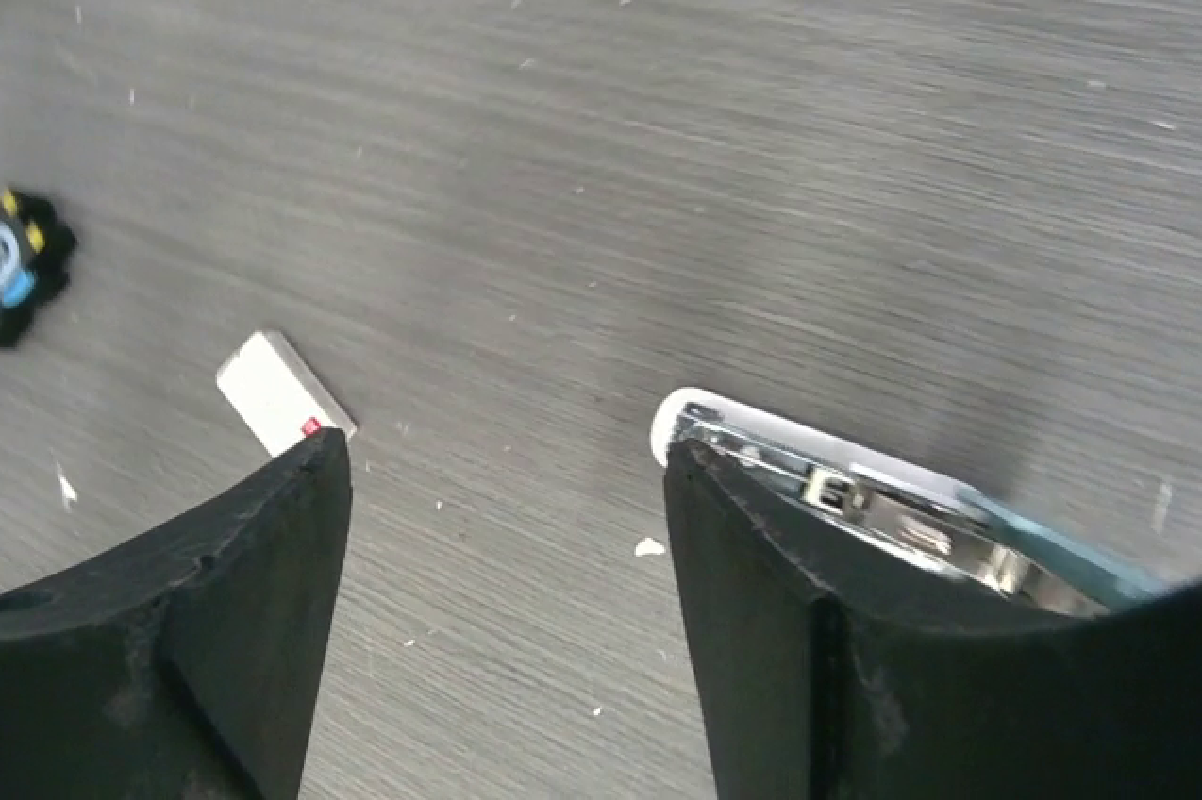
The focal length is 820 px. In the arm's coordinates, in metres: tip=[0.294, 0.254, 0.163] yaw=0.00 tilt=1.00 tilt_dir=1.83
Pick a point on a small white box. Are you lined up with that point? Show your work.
Small white box: pixel (268, 383)
Spot straight below the gripper: (667, 439)
Gap right in the image ≈ -0.157 m
Gap up in the image ≈ 0.021 m
Image right, in the arm's axes = (cos(yaw), sin(yaw)) = (cos(0.00), sin(0.00)) = (1.000, 0.000)
Image up, in the arm's axes = (-sin(yaw), cos(yaw)) = (0.000, 1.000)
Move = gap right · image right + gap up · image up = -0.157 · (1.000, 0.000) + 0.021 · (0.000, 1.000) = (-0.157, 0.021) m
New position = tip + move = (0.294, 0.254) + (-0.157, 0.021) = (0.137, 0.275) m
Length of the move = √((-0.157)² + 0.021²) = 0.158 m
Lined up (within 0.02 m)? 0.158 ≥ 0.02, so no
